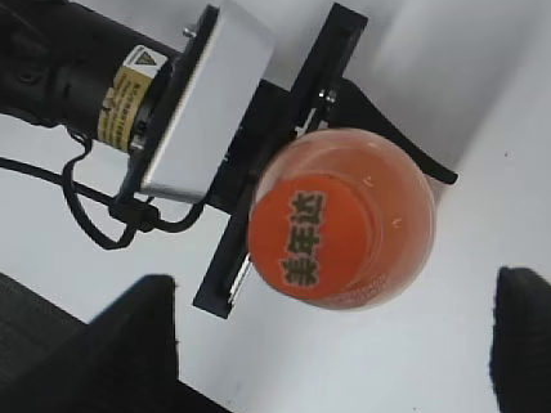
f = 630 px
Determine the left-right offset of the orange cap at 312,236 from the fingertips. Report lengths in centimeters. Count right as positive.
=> -0.5
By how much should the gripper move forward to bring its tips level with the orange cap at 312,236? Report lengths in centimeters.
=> 3.2
